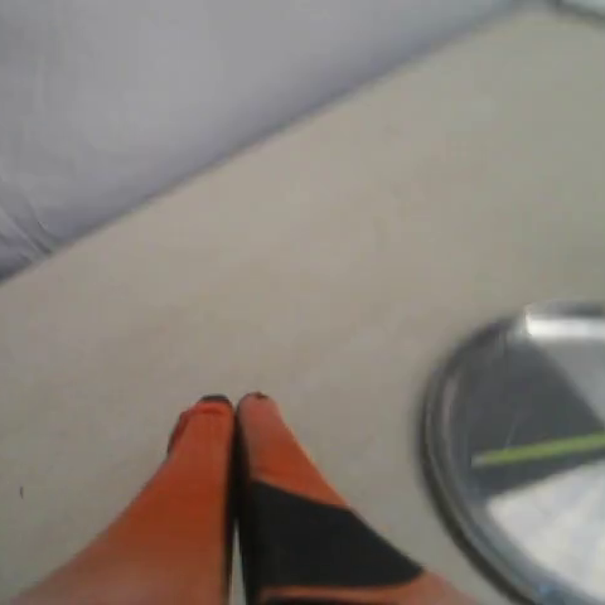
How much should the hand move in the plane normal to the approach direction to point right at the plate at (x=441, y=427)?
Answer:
right 0.15m, then down 0.19m
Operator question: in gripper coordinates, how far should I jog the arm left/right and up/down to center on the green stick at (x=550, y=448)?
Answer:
right 0.22m, then down 0.19m
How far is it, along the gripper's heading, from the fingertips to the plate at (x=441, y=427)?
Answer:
0.28m
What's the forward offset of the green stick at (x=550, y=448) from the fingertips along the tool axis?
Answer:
0.26m
